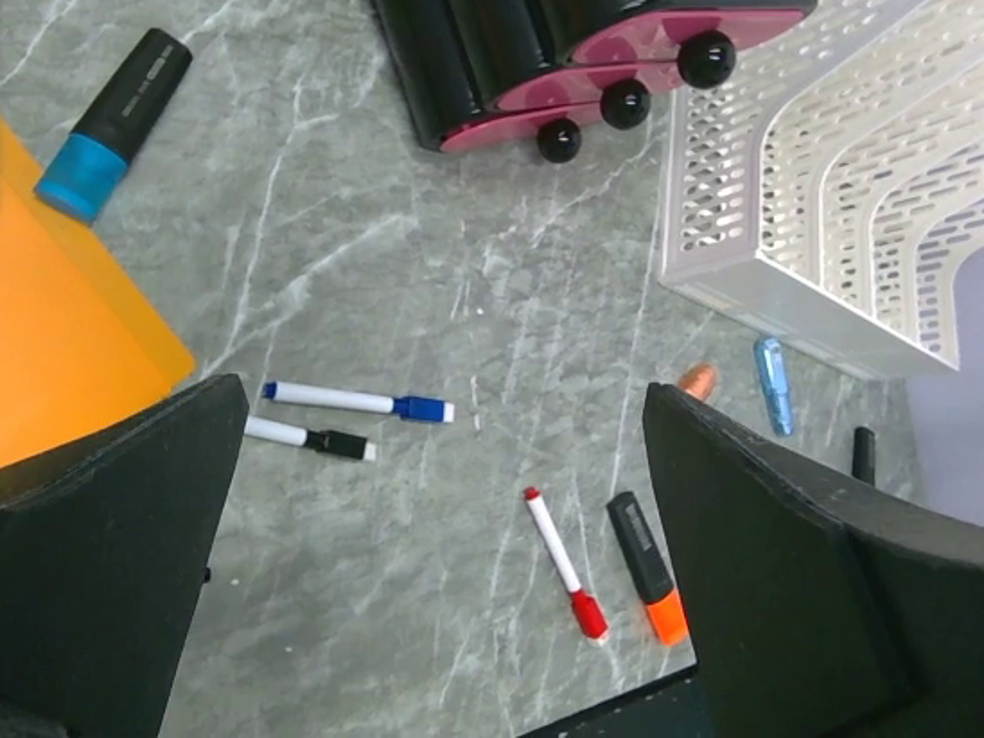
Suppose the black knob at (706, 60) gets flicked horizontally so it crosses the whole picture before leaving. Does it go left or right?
left

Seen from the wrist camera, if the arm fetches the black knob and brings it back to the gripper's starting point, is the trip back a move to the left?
yes

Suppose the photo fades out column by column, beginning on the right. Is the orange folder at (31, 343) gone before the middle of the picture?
no

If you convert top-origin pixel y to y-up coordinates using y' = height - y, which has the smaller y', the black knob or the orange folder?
the orange folder

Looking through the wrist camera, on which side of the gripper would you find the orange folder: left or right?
left

